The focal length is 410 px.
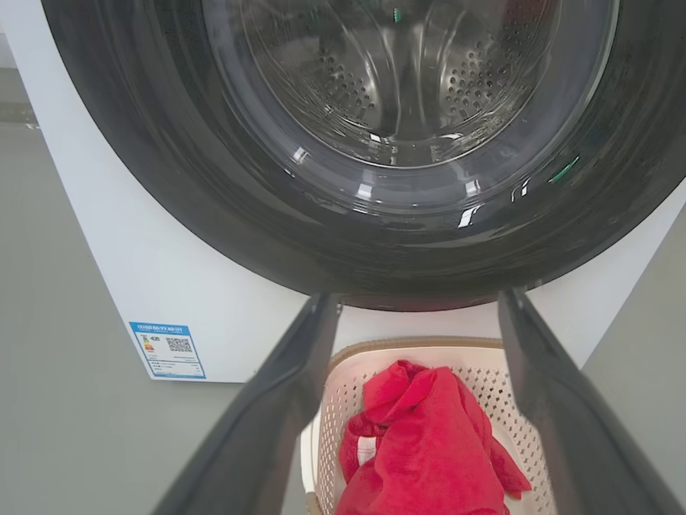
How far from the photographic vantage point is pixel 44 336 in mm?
646

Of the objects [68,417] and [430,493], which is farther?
[68,417]

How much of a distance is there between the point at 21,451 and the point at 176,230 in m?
0.35

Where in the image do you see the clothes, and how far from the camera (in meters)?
(418, 464), 0.397 meters

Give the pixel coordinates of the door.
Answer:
(409,111)

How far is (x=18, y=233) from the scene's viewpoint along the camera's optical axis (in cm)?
80.6

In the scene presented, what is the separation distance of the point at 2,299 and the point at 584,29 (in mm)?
839

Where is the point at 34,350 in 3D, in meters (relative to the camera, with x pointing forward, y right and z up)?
(0.627, -0.420, -0.129)

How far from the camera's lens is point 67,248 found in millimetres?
789

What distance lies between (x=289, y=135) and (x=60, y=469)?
46.2 centimetres

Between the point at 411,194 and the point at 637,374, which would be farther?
the point at 637,374

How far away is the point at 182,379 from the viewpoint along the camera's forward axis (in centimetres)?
55.1

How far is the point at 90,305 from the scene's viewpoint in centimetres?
69.7

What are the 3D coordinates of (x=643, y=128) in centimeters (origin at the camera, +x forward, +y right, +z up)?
(31.1, 25.7, 11.3)

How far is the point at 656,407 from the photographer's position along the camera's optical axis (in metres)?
0.59

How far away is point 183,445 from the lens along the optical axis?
1.740 ft

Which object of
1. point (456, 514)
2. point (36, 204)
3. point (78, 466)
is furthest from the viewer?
point (36, 204)

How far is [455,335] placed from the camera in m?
0.51

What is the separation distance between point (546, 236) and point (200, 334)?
1.284ft
